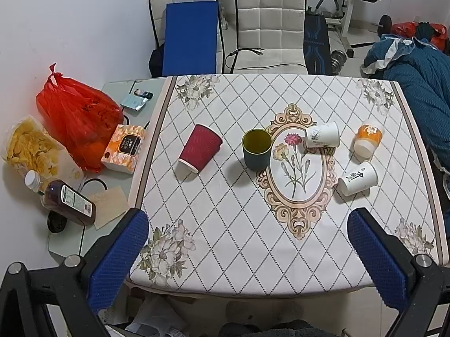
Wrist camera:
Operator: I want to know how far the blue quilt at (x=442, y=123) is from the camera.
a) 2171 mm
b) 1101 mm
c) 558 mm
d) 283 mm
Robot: b
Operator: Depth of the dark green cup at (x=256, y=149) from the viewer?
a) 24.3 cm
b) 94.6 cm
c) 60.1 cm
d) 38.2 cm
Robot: c
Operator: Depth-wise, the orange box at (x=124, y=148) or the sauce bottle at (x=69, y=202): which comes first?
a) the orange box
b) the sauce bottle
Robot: b
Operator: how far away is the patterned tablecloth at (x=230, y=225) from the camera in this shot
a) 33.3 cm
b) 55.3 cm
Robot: b
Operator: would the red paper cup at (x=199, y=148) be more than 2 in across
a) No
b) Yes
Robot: b
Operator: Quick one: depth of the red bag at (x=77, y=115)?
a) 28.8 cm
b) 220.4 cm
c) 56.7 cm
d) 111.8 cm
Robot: c
